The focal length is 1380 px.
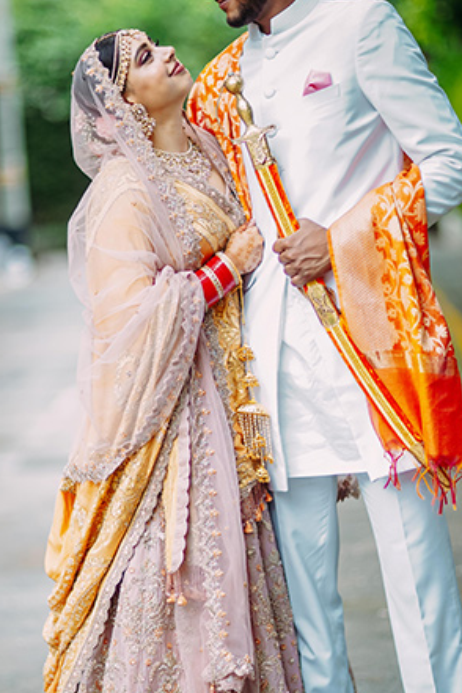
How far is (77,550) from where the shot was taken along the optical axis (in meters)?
3.43

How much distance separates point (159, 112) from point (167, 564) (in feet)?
3.63

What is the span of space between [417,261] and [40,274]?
22.8 meters

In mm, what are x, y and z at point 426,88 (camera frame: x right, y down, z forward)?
(457, -602, 3256)

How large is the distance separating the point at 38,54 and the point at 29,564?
30424 millimetres

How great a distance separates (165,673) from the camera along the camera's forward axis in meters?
3.33

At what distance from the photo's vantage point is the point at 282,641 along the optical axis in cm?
350

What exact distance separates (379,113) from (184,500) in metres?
1.03

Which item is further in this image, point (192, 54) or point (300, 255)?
point (192, 54)

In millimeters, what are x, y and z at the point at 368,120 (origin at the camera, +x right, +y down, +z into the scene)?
(330, -542, 3339)

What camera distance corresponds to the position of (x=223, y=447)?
3347 millimetres

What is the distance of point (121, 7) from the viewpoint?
33490 mm

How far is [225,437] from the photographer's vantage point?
336 centimetres

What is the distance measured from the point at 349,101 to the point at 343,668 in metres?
1.43

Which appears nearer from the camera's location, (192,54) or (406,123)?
(406,123)

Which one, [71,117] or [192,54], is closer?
[71,117]

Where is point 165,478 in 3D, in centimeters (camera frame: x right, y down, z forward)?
(-16, 32, 337)

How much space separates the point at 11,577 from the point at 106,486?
3.05 m

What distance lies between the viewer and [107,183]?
3.36m

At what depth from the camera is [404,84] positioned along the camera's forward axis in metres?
3.24

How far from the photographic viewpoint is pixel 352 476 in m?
3.63
